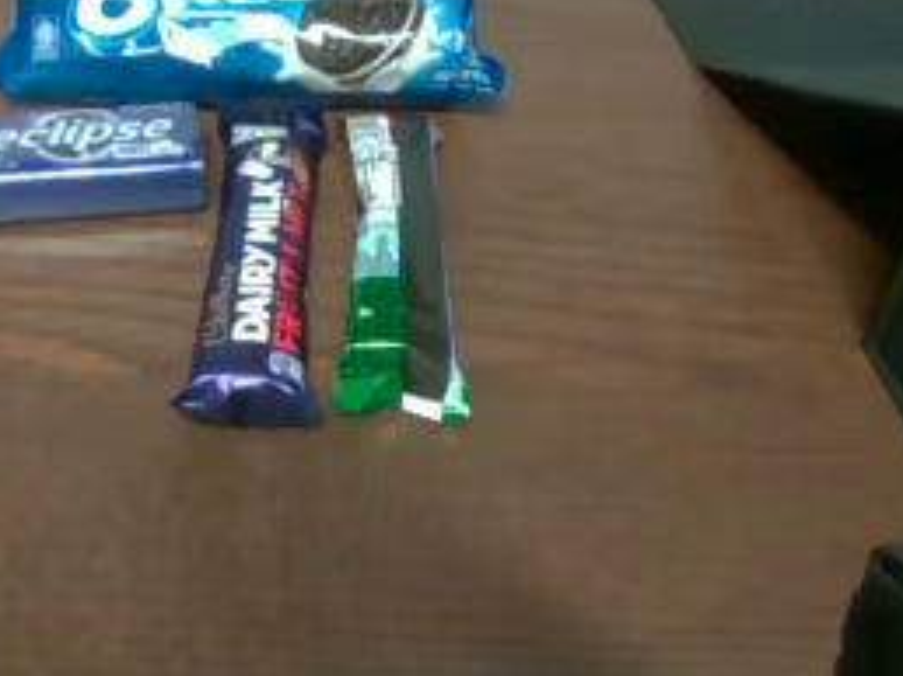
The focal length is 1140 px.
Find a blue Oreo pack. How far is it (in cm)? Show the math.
Position in the image: (113, 43)
Edges: (12, 33), (474, 41)
Size in pixels = √((474 − 12)² + (41 − 33)²) = 462 px
Actual size ≈ 16.9 cm
Distance from the camera = focal length × actual size / size in pixels = 1140 × 16.9 / 462 = 41.7 cm
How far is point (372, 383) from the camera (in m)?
0.318
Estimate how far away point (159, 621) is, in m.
0.269
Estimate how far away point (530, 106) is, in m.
0.450
